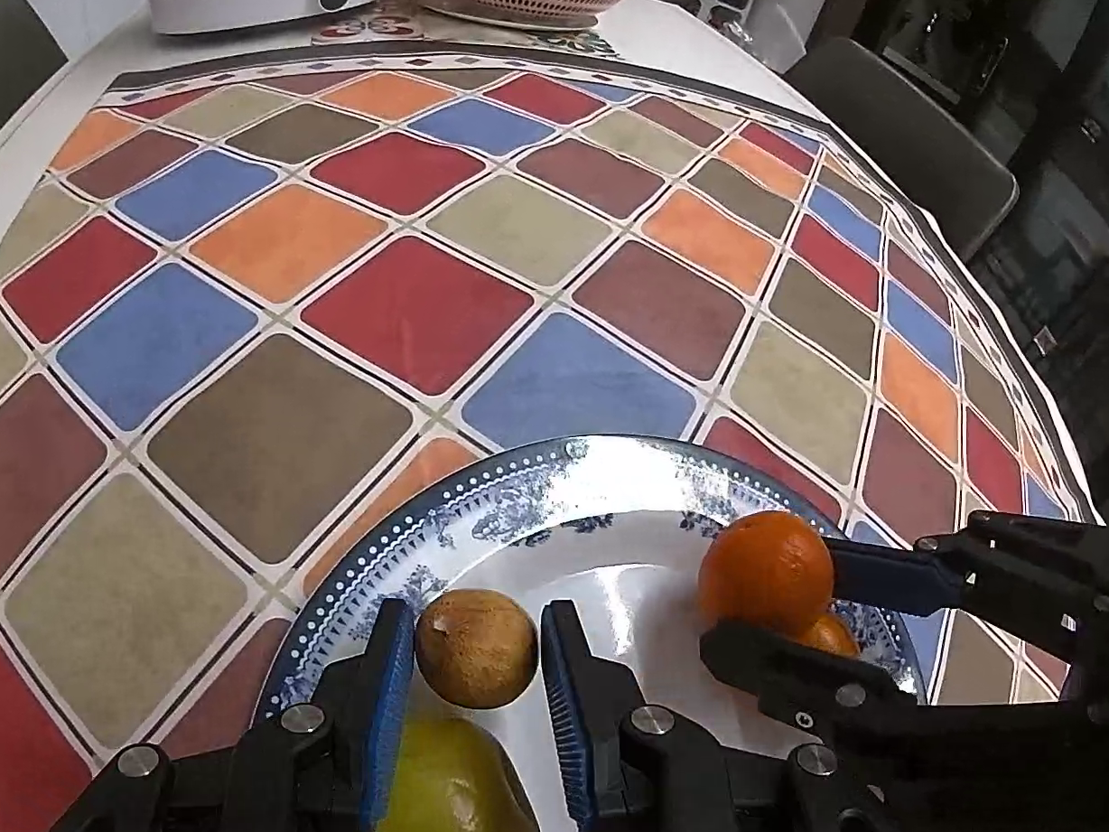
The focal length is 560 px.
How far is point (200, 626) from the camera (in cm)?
14.0
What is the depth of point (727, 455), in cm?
17.4
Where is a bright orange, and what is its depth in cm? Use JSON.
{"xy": [765, 565], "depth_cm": 12.7}
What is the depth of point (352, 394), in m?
0.183
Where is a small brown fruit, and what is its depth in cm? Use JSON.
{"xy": [477, 647], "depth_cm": 10.8}
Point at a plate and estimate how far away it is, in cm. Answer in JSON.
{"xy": [394, 565], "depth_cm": 14.5}
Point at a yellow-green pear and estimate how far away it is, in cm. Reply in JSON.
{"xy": [447, 828], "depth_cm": 8.7}
